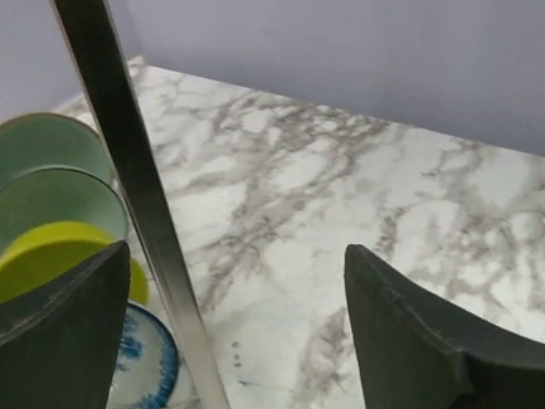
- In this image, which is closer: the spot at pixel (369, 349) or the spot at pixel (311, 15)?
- The spot at pixel (369, 349).
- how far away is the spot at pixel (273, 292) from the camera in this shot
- Roughly 17.8 inches.
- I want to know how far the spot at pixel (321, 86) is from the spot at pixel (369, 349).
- Roughly 24.6 inches.
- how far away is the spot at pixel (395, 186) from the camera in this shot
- Roughly 21.7 inches.
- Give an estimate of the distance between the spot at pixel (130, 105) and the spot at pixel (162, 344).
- Roughly 9.5 inches.
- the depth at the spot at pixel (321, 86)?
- Roughly 27.8 inches.
